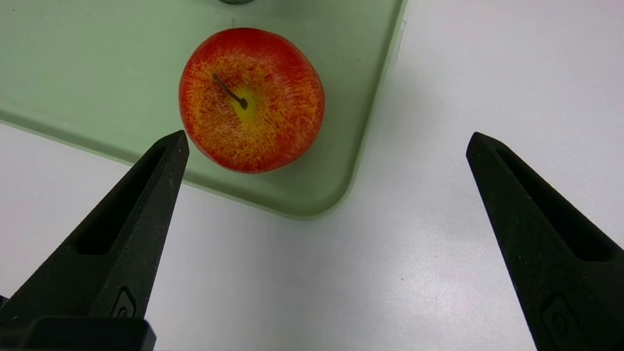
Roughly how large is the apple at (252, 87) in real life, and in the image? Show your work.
True size ≈ 7.2 cm
Endpoints: (252, 28), (252, 173)
Size in the image = 173 - 28 = 145 px
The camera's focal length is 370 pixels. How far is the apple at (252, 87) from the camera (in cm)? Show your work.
Depth = focal length · true size / size in the image = 370 · 7.2 / 145 = 18.4 cm
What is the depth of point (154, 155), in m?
0.105
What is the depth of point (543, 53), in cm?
21.6
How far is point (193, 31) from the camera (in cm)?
25.6
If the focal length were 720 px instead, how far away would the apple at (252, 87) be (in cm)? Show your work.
Depth = focal length · true size / size in the image = 720 · 7.2 / 145 = 35.8 cm
